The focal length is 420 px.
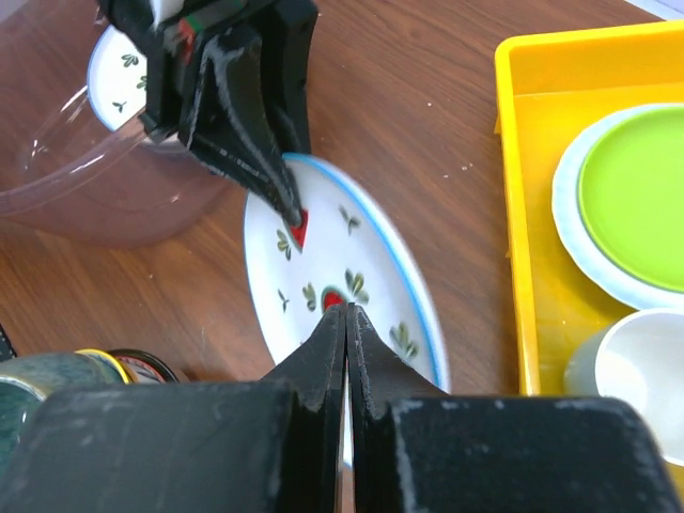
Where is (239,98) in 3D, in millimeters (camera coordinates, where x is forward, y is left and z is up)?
(188, 50, 74)

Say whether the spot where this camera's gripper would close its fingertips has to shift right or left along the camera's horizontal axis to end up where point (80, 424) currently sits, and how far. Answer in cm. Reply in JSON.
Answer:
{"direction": "left", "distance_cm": 1.9}

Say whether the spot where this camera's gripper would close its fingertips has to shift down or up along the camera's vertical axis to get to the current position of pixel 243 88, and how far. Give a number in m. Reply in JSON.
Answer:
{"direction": "up", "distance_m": 0.095}

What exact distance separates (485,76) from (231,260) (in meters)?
0.318

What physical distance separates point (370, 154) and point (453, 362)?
8.51 inches

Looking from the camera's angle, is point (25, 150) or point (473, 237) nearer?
point (473, 237)

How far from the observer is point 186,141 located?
23.2cm

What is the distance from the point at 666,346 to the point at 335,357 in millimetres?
271

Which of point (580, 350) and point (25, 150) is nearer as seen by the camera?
point (580, 350)

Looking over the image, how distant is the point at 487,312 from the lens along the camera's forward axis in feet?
1.162

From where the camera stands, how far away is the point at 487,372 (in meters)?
0.340

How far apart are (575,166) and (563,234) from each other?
2.44 inches

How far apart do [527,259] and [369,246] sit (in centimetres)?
15.0

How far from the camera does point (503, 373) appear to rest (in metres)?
0.337

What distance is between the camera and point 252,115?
7.91 inches

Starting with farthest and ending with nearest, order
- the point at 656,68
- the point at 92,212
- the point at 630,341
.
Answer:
1. the point at 656,68
2. the point at 92,212
3. the point at 630,341

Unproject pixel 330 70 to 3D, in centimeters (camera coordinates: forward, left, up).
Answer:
(46.7, 2.2, 21.5)

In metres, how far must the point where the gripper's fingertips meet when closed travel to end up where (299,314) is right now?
0.170

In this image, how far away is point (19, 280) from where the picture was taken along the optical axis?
454 mm

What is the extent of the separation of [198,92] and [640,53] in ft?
1.226

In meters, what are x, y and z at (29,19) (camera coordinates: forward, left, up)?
(0.587, 0.452, 0.343)

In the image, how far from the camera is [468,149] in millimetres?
405

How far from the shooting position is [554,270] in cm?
35.2

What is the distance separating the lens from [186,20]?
16.5 cm

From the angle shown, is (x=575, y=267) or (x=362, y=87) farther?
(x=362, y=87)

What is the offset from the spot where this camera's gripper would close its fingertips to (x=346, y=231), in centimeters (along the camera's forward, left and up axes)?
(7.3, 0.1, 3.5)

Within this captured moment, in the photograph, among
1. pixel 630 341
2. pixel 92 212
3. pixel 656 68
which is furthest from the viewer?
pixel 656 68
